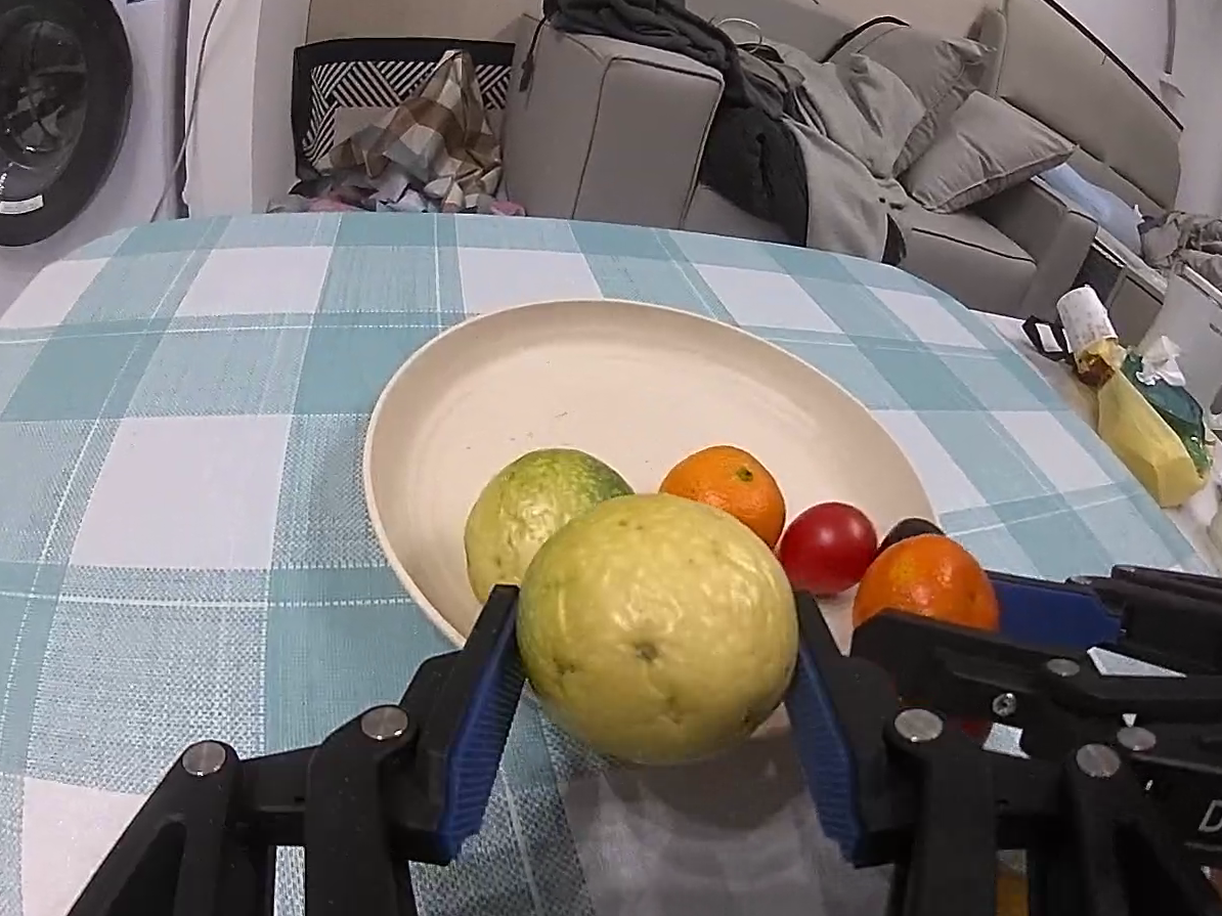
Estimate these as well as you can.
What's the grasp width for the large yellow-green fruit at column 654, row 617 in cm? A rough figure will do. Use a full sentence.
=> The large yellow-green fruit at column 654, row 617 has a width of 5 centimeters.
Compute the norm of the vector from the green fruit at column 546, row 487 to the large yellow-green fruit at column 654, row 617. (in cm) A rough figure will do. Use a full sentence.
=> A straight line from the green fruit at column 546, row 487 to the large yellow-green fruit at column 654, row 617 would be 6 centimeters long.
